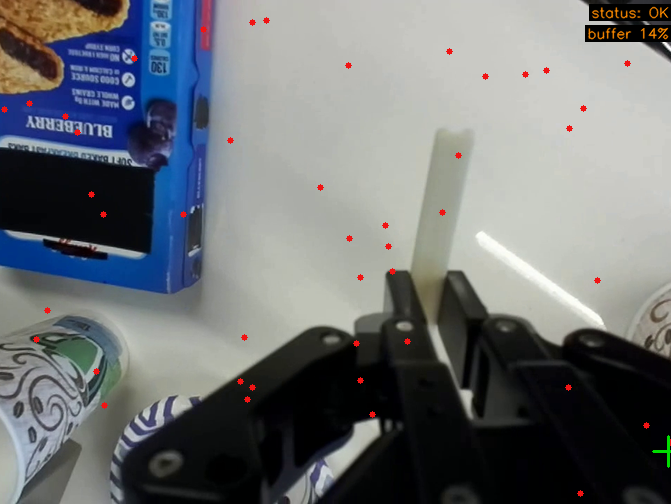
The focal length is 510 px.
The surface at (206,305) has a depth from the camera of 13.1in.
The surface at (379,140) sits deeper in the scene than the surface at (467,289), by 5.4in.
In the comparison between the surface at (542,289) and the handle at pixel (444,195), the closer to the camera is the handle at pixel (444,195).
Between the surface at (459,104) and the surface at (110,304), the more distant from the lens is the surface at (110,304).
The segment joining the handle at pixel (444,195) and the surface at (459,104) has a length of 5.4in.
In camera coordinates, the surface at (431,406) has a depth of 3.6in.
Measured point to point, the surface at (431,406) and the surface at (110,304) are 12.0in apart.
